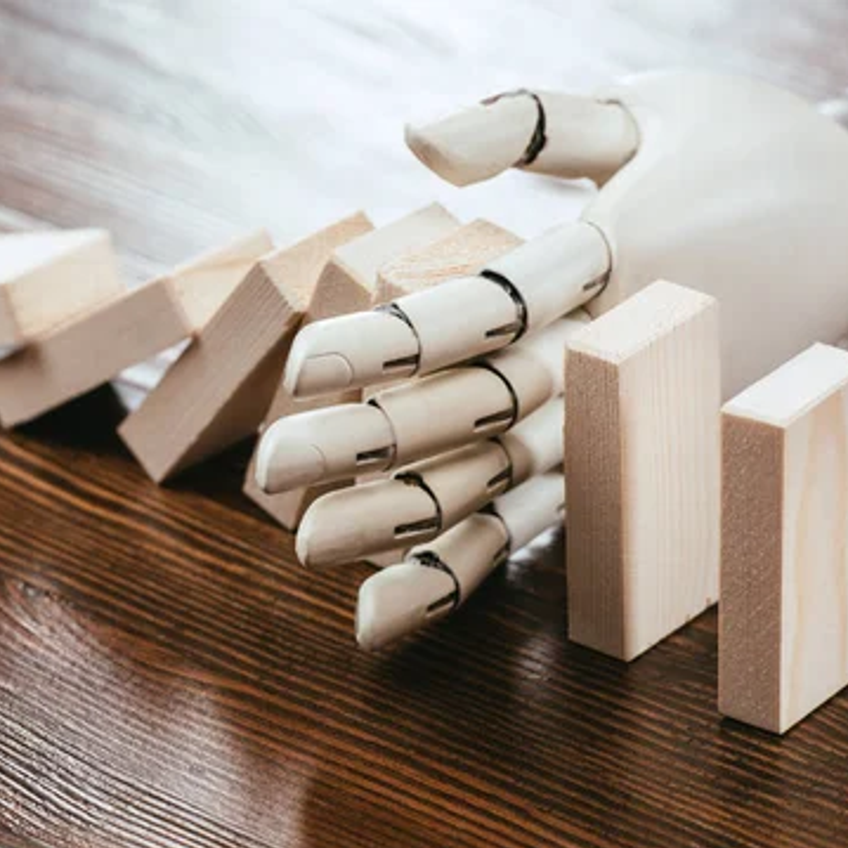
the depth at the wooden block at pixel (x=794, y=539) (millimetres)? No need to be exact. Answer: Around 629 millimeters.
